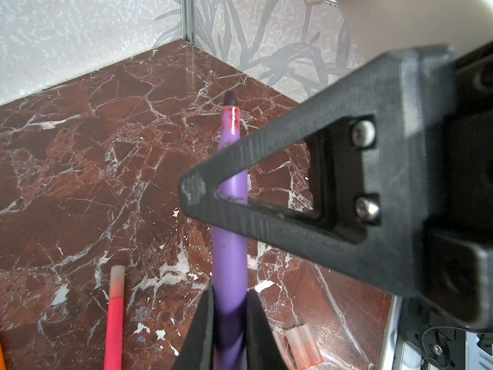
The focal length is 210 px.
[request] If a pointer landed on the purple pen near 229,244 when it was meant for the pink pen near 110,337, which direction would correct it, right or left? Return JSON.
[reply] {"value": "left"}
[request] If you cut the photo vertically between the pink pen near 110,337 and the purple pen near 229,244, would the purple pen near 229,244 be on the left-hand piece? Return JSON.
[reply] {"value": "no"}
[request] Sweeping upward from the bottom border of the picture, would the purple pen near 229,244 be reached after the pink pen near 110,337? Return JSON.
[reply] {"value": "yes"}
